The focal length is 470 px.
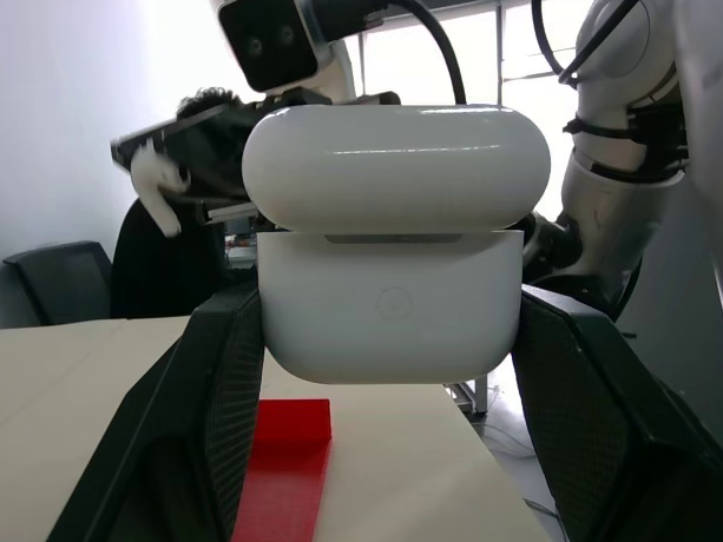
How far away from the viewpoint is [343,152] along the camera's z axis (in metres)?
0.074

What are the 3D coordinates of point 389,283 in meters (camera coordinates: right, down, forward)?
(0.005, 0.002, 0.085)

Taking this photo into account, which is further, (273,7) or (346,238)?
(273,7)

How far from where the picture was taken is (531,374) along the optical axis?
0.085 m

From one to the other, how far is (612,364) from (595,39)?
0.244 meters

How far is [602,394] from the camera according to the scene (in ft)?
0.208

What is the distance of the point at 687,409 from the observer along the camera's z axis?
0.062 m

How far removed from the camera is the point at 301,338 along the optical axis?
0.286 feet

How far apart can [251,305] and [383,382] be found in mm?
30

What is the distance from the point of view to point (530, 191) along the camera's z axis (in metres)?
0.077

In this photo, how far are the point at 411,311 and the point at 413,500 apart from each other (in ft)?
0.806

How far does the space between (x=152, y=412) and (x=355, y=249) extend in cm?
4.1

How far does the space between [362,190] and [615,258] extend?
1.020ft

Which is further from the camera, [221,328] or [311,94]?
[311,94]

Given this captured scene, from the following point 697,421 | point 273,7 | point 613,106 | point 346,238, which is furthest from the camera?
point 613,106

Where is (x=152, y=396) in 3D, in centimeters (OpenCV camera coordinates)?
(-2.9, 1.7, 6.3)

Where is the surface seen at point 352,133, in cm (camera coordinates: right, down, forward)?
(-0.2, -2.3, 7.6)

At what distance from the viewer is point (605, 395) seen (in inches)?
2.47

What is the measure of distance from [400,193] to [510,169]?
18 mm

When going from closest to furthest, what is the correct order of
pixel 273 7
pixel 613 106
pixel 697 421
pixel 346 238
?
1. pixel 697 421
2. pixel 346 238
3. pixel 273 7
4. pixel 613 106

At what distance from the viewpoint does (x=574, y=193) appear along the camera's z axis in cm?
32.3

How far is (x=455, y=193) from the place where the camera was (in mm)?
75

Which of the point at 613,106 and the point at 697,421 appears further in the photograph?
the point at 613,106
